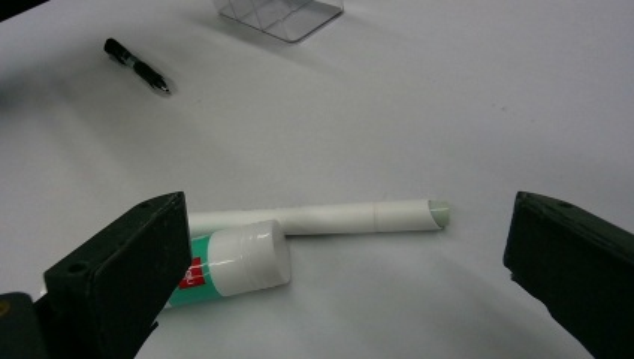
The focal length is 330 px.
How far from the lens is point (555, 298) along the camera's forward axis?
0.073 m

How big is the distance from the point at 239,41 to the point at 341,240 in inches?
8.29

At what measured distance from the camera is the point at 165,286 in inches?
2.98

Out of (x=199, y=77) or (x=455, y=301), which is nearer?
(x=455, y=301)

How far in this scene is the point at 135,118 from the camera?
237 millimetres

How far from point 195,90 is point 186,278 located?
167 mm

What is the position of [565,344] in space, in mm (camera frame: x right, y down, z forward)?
(79, 52, 102)

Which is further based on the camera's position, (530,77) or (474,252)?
(530,77)

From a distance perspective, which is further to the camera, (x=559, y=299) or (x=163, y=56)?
(x=163, y=56)

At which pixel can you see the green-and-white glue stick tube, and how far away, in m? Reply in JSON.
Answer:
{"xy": [225, 265], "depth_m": 0.119}

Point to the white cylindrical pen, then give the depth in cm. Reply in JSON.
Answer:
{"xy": [329, 217], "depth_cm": 14.2}

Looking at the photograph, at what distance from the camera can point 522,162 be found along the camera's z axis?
14.5 centimetres

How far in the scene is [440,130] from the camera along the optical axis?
0.167 metres

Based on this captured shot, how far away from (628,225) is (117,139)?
279mm

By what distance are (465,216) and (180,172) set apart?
154 mm

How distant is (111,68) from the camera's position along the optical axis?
11.81 inches

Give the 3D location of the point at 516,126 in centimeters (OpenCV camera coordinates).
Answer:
(9.8, -2.6, 15.8)

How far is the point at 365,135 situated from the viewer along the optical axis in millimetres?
176

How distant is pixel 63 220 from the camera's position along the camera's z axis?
18.7cm
